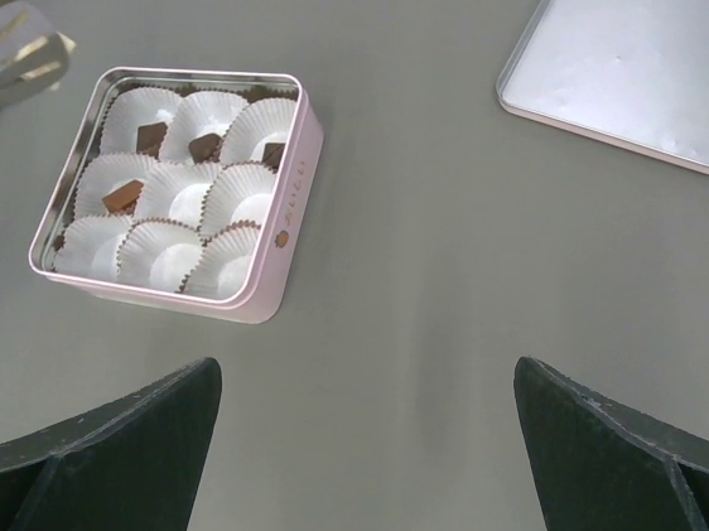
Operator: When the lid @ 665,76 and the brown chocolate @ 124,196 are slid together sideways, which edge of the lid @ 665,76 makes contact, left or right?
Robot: left
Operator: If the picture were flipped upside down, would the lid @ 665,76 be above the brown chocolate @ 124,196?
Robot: no
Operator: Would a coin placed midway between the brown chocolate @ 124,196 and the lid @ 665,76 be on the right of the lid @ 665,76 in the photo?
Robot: no
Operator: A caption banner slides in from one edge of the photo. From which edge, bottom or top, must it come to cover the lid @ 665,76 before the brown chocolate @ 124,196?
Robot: top
